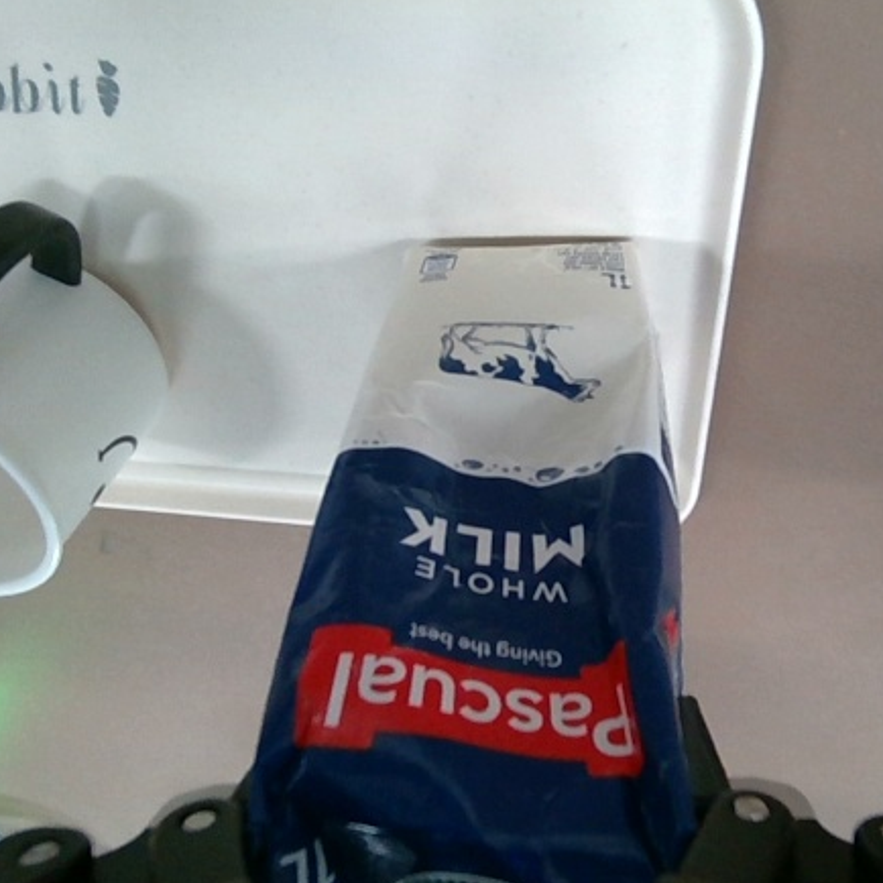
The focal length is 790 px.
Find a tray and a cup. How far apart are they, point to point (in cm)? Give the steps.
Tray: at (251, 127), depth ≈ 24.5 cm
Cup: at (29, 391), depth ≈ 23.9 cm
Gap in the image plane ≈ 10.6 cm
Depth gap = 24.5 - 23.9 = 0.6 cm
Total distance = √(gap in the image plane² + depth gap²) = √(10.6² + 0.6²) = 10.6 cm
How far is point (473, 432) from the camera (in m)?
0.175
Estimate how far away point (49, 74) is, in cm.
24.1
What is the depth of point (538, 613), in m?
0.134
